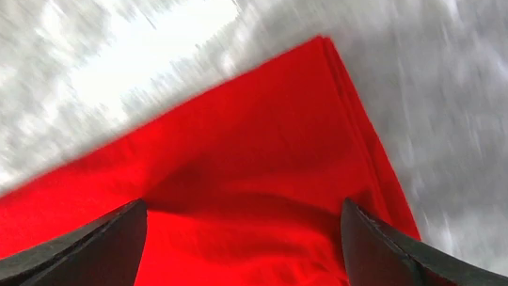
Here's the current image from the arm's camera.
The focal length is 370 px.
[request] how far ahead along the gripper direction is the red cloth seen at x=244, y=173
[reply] 1.1 cm
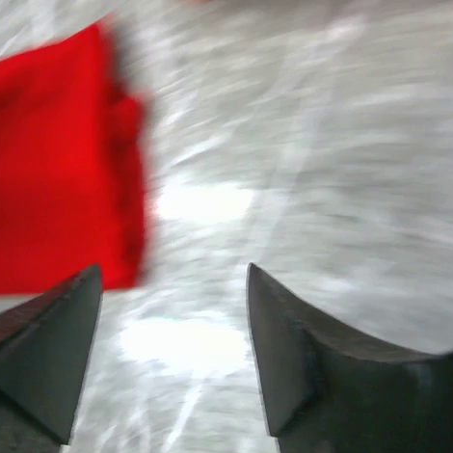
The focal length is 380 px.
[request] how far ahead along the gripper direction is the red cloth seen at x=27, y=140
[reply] 19.5 cm
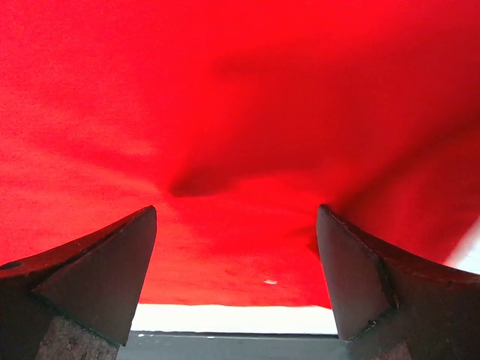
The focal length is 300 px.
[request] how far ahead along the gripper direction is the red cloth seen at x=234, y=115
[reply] 1.4 cm
